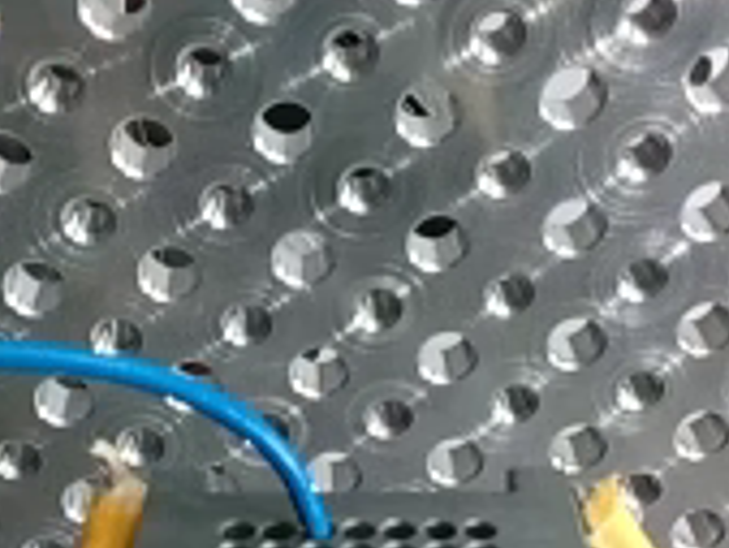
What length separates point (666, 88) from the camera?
0.18m

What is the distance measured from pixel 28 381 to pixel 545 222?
0.08 m

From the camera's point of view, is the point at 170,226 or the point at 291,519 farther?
the point at 170,226

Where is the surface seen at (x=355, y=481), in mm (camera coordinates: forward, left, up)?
(214, 1, -34)

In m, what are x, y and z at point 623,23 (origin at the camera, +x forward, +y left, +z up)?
(0.180, -0.035, 0.034)

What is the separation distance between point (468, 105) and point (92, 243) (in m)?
0.06

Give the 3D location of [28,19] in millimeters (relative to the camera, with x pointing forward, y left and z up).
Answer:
(174, 45, 34)

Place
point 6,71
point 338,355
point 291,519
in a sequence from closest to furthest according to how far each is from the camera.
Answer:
1. point 291,519
2. point 6,71
3. point 338,355

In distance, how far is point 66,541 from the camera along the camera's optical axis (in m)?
0.21

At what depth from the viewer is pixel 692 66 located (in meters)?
0.18

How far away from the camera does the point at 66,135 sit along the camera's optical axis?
18.2 centimetres

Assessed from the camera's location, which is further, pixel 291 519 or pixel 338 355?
pixel 338 355

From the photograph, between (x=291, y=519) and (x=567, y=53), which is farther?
(x=567, y=53)

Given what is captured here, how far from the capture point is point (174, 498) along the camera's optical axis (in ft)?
0.43

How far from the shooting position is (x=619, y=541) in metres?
0.13

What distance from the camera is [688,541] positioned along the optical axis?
224 mm

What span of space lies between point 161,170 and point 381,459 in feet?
0.20

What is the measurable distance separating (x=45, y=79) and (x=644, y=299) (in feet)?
0.31

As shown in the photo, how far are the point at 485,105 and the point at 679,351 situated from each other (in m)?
0.05

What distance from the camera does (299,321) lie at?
7.78 inches

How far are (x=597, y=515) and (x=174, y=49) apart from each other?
0.283ft

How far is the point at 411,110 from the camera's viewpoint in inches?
7.21

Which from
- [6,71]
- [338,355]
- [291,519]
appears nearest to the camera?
[291,519]
